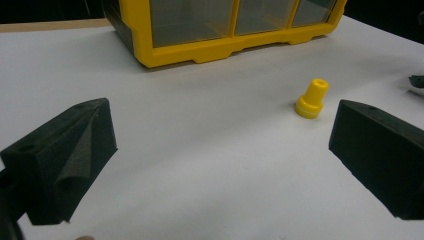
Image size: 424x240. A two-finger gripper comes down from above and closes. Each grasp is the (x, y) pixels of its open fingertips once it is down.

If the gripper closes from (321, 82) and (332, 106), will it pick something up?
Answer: No

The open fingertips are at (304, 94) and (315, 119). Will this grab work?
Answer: Yes

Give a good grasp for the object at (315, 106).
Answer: [[300, 93], [319, 120]]

